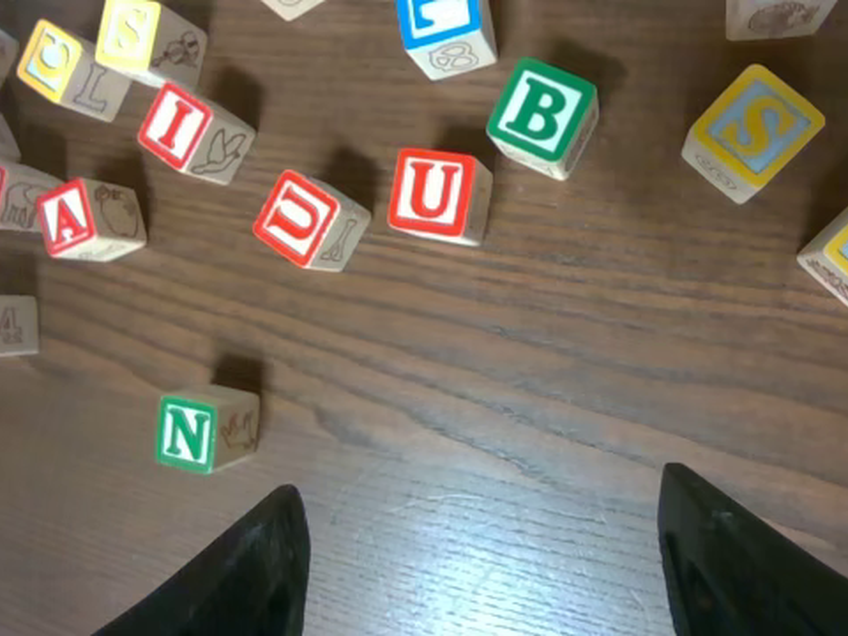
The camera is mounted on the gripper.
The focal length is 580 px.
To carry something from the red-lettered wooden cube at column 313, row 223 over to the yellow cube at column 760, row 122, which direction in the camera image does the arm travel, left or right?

Right.

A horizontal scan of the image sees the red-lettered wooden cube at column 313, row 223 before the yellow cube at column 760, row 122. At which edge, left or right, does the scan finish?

Right.

